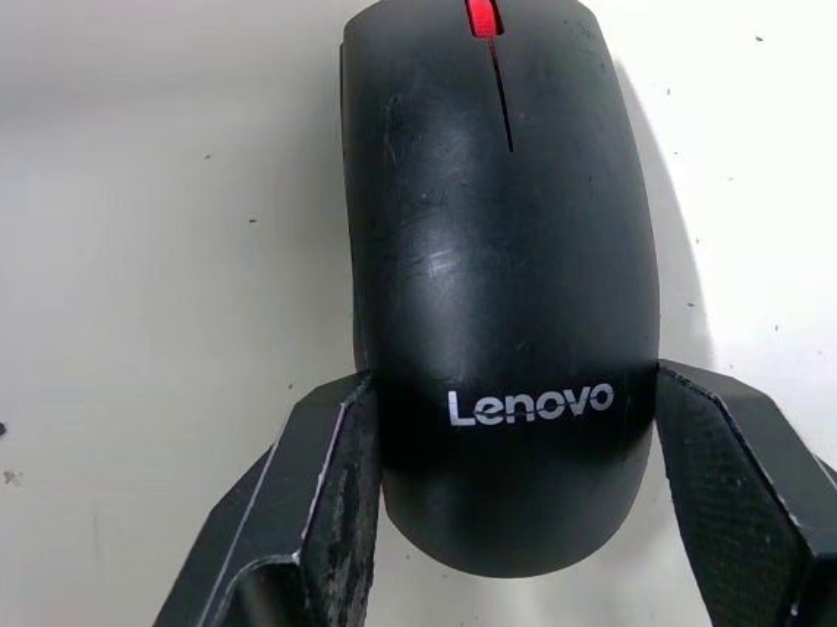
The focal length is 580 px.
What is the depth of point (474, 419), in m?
0.085
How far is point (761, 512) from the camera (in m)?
0.063
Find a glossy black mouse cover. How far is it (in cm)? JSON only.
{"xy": [507, 286], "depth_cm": 8.8}
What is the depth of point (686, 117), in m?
0.136
